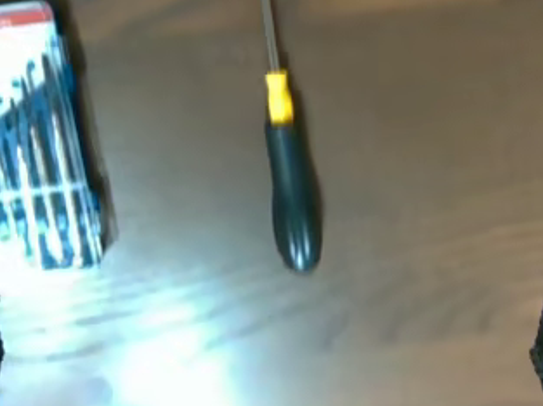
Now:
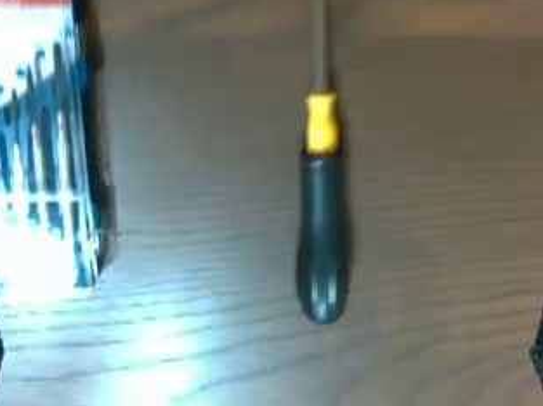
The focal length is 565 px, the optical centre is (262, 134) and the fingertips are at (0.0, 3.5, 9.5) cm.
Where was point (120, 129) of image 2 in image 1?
[107, 124]
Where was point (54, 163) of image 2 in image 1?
[53, 159]
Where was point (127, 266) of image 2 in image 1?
[127, 243]
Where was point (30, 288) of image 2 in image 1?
[42, 274]
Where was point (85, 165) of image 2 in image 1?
[81, 158]
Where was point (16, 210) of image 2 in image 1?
[24, 204]
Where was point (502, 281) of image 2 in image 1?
[459, 220]
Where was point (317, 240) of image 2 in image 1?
[289, 200]
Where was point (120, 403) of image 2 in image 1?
[136, 369]
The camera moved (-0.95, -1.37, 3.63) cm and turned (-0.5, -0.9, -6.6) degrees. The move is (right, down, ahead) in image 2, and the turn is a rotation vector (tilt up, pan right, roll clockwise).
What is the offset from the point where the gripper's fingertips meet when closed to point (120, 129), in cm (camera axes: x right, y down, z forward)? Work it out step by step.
Same point in image 1: (107, 124)
Lens distortion: small
Corrected for the turn = (107, 124) rotated by (0.5, 0.9, 6.6) degrees = (119, 102)
Parallax in y = 102 - 129 = -27 px
Pixels from centre = 102 - 134 = -32 px
Depth = (focal length * move down - pixels from centre * move ahead) / parallax = (565 * (-1.37) - (-32) * 3.63) / (-27) = (-774.05 - (-116.16)) / (-27) = -657.89 / (-27) = 24.4 cm
Right of the camera = (x - centre x) * depth / focal length = (120 - 262) * 24.4 / 565 = -6.1 cm
Down from the camera = (y - centre y) * depth / focal length = (129 - 134) * 24.4 / 565 = -0.2 cm
Offset = (right, down, depth) - fingertips = (-6.1, -0.2, 24.4) - (0.0, 3.5, 9.5) = (-6.1, -3.7, 14.9) cm
Between the fingers? no
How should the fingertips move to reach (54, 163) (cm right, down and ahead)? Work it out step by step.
Same point in image 1: (53, 159)
Lens distortion: small
Corrected for the turn = (53, 159) rotated by (0.5, 0.9, 6.6) degrees = (62, 130)
Parallax in y = 130 - 163 = -33 px
Pixels from centre = 130 - 134 = -4 px
Depth = (focal length * move down - pixels from centre * move ahead) / parallax = (565 * (-1.37) - (-4) * 3.63) / (-33) = (-774.05 - (-14.52)) / (-33) = -759.53 / (-33) = 23.0 cm
Right of the camera = (x - centre x) * depth / focal length = (54 - 262) * 23.0 / 565 = -8.5 cm
Down from the camera = (y - centre y) * depth / focal length = (163 - 134) * 23.0 / 565 = 1.2 cm
Offset = (right, down, depth) - fingertips = (-8.5, 1.2, 23.0) - (0.0, 3.5, 9.5) = (-8.5, -2.3, 13.5) cm
Between the fingers? no
